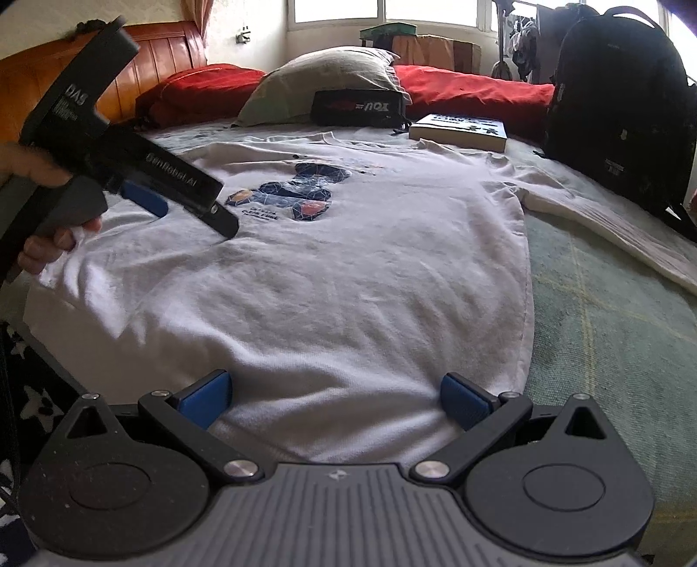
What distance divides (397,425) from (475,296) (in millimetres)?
91

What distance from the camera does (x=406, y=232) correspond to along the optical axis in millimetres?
229

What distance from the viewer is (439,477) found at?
0.05 metres

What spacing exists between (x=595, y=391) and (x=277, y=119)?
0.81 metres

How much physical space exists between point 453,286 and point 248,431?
0.14 metres

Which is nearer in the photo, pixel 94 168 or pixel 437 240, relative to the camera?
pixel 94 168

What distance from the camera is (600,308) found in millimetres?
171

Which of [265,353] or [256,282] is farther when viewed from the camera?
[256,282]

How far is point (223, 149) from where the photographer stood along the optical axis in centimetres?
40.5

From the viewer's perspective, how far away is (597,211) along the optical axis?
0.29 m

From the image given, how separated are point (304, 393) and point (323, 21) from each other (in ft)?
9.45

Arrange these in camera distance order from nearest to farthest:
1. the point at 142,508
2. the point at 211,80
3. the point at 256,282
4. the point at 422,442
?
the point at 142,508 < the point at 422,442 < the point at 256,282 < the point at 211,80

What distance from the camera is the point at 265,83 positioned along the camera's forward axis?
2.357 ft

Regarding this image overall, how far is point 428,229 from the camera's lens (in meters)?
0.23

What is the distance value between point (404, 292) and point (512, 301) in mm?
66

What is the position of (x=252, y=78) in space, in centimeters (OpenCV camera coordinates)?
(-33.2, -86.5, 102.6)

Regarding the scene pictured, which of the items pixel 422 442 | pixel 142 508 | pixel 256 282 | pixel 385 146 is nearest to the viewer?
pixel 142 508

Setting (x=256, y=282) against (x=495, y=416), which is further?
(x=256, y=282)

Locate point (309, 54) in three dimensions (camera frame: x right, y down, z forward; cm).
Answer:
(-9.5, -84.2, 88.1)

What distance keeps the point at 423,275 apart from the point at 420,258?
0.02 metres

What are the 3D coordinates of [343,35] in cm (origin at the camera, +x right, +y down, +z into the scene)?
(4.5, -206.5, 191.8)

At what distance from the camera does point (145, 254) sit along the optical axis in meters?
0.22

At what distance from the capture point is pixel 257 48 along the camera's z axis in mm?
1838
